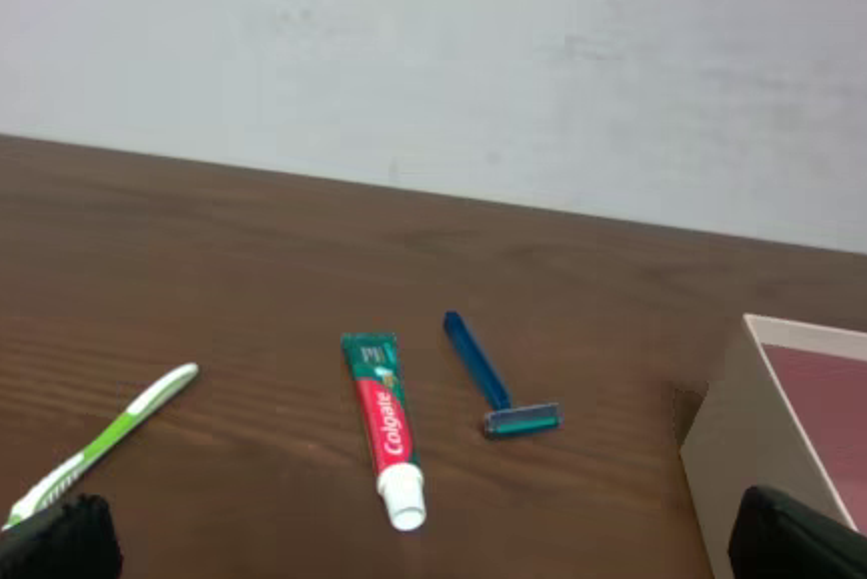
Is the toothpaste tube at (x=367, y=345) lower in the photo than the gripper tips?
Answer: No.
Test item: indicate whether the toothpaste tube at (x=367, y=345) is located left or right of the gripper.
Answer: Looks like left.
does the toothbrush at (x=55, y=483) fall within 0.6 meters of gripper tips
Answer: yes
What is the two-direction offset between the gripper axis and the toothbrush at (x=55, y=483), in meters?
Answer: Shift 0.159 meters left and 0.131 meters down.
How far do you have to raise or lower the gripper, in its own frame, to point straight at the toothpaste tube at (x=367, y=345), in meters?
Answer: Move 0.128 meters down.
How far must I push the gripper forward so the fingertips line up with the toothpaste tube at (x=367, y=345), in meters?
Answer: 0.268 meters.
